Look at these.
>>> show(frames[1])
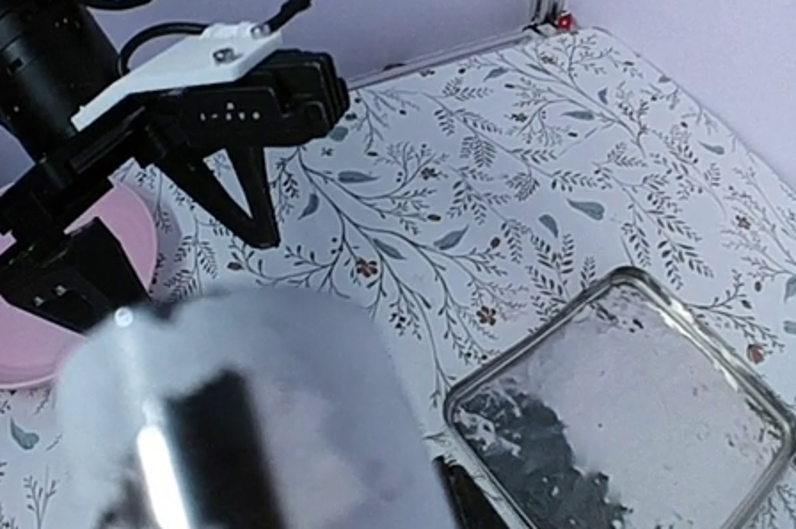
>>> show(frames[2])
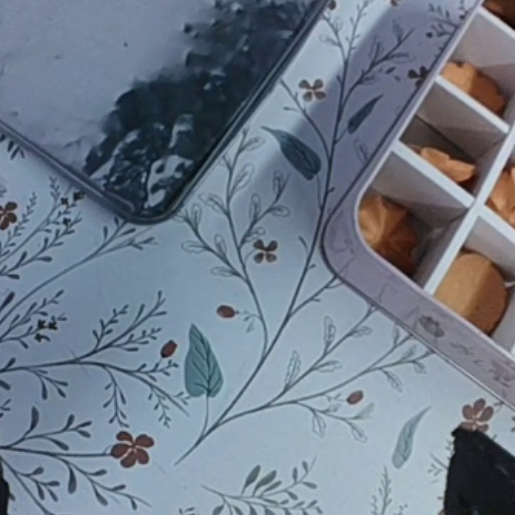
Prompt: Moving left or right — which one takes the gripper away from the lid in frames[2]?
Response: right

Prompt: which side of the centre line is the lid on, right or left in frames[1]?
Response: right

